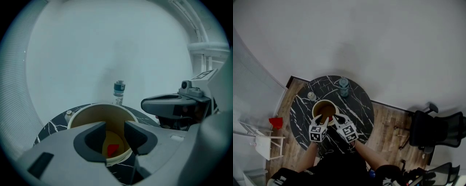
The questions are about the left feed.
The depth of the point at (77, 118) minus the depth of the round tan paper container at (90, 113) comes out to -0.05 m.
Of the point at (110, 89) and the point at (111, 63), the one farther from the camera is the point at (110, 89).
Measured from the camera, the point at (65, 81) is 0.51 m away.
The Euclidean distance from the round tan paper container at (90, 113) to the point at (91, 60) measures 0.54 m.
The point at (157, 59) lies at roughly 0.54 m from the camera.
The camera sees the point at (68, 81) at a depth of 0.52 m.
